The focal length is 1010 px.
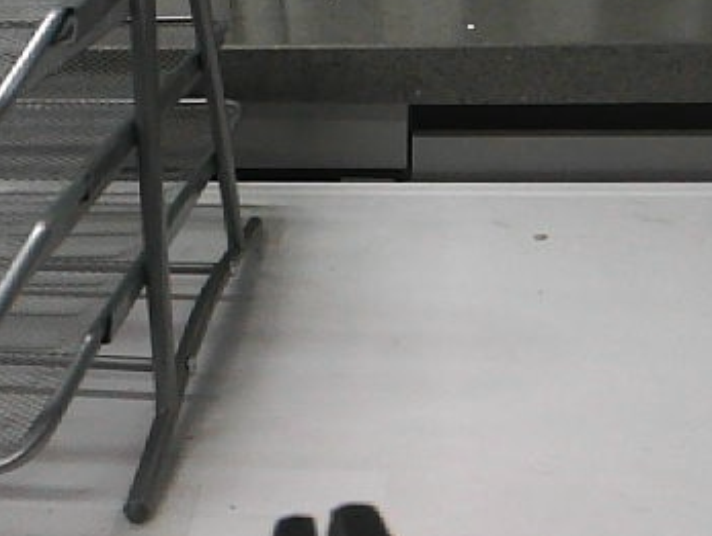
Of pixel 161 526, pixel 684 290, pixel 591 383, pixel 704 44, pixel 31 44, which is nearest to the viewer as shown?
pixel 31 44

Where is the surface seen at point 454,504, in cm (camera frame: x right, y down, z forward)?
(3.9, 9.3, 39.8)

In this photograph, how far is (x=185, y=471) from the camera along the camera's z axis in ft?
1.375

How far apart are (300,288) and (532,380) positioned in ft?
0.494

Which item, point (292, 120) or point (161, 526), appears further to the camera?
point (292, 120)

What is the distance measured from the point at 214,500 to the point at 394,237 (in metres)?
0.262

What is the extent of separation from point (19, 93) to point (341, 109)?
38.8 centimetres

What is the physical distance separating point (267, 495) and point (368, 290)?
18.2 cm

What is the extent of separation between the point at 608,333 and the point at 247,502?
8.47 inches

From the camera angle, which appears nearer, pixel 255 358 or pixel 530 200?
pixel 255 358

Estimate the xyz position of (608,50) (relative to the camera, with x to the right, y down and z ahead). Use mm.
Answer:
(159, -137, 653)

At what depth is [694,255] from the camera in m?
0.592

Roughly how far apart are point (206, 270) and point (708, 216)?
31.4cm

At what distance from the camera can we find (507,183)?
699 millimetres

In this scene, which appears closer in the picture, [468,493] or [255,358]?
[468,493]

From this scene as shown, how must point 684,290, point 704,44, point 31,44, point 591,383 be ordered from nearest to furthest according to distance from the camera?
point 31,44
point 591,383
point 684,290
point 704,44

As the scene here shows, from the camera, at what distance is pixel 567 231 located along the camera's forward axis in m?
0.625

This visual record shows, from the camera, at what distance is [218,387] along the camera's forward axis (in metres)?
0.477

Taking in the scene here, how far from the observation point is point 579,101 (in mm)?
671

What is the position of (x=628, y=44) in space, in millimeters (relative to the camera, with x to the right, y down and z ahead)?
(172, -141, 655)

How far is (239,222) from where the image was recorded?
1.894 feet

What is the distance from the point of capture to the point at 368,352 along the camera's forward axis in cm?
50.5

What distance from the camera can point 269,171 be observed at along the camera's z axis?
72.1 cm
